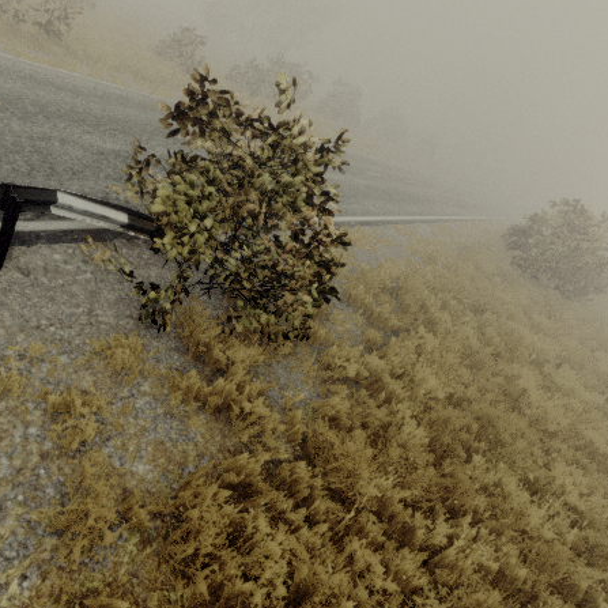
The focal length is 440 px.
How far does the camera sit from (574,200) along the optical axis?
17.5 meters

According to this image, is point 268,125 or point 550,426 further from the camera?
point 550,426

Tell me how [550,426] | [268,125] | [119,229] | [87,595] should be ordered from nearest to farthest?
1. [87,595]
2. [268,125]
3. [119,229]
4. [550,426]

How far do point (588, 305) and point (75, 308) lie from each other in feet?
64.6

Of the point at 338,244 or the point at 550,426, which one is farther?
the point at 550,426

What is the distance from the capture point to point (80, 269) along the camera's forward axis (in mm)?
4988

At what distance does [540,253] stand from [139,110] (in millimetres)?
14603

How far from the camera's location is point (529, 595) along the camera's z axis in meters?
4.77

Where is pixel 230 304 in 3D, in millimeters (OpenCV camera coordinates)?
(-1050, -25, 6060)

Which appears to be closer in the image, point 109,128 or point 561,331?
point 109,128

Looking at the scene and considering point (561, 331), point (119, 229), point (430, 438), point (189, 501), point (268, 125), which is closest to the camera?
point (189, 501)

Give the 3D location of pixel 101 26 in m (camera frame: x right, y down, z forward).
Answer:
(-9.69, -13.28, 18.99)

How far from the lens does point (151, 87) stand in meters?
14.7

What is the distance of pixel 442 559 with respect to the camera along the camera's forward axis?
4391 mm

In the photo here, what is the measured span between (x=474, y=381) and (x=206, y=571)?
6584 mm

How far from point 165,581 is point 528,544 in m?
3.94

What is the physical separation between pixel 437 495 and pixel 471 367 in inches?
168

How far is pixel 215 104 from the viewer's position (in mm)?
3803

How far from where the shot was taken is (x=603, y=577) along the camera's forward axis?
5.22 meters

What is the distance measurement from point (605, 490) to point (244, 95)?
68.3 feet

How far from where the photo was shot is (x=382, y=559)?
13.3 feet
